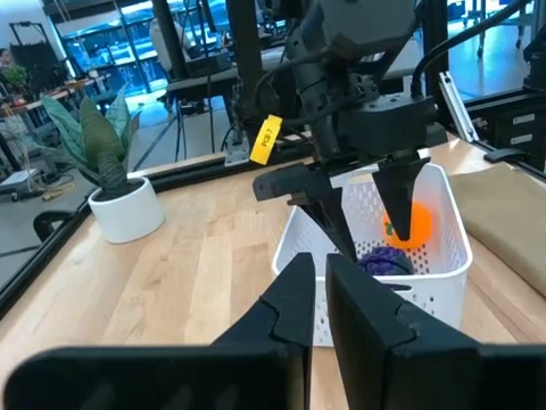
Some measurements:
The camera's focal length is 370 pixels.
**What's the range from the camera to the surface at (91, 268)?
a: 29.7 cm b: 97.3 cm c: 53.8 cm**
c

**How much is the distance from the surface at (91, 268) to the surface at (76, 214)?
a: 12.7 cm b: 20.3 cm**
b

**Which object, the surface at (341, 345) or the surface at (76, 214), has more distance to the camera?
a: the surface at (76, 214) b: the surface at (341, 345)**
a

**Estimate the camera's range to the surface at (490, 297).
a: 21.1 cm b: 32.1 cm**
b

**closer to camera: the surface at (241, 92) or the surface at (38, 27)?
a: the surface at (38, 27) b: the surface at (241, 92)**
b

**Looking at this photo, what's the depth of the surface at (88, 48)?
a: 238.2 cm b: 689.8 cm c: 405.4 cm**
c

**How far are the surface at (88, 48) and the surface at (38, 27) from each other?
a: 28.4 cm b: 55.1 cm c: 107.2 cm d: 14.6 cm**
b

